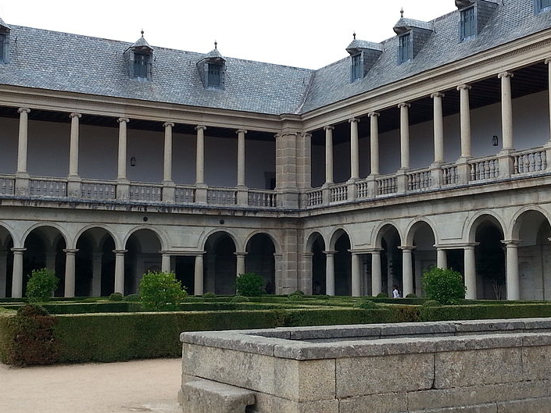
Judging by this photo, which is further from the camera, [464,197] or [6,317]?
[464,197]

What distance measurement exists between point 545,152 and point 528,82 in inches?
186

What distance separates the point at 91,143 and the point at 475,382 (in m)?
30.2

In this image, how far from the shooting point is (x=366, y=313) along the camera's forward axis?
1785cm

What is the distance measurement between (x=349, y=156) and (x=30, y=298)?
73.5ft

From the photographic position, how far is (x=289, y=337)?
10255 mm

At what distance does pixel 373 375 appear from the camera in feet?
26.5

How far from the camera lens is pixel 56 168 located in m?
35.5

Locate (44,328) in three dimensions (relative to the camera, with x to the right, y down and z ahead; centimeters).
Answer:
(-425, 224, 1447)

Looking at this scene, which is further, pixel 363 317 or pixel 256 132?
pixel 256 132

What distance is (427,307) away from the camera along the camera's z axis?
58.3 ft

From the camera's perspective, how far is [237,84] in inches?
1491

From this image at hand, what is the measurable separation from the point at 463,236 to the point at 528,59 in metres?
6.44

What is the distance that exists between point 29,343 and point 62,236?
2079cm

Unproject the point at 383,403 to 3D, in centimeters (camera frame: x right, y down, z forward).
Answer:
(113, 206, 810)

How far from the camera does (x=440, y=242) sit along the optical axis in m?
28.0

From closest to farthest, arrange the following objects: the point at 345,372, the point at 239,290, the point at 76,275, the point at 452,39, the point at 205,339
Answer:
the point at 345,372
the point at 205,339
the point at 239,290
the point at 452,39
the point at 76,275

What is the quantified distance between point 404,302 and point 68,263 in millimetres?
15123

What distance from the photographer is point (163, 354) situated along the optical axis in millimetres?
15939

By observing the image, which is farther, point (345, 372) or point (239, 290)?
point (239, 290)

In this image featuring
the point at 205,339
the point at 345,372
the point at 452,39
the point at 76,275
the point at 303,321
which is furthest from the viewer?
the point at 76,275

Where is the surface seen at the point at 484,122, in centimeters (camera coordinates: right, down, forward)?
(844, -338, 3106)

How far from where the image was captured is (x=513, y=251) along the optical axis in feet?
83.4
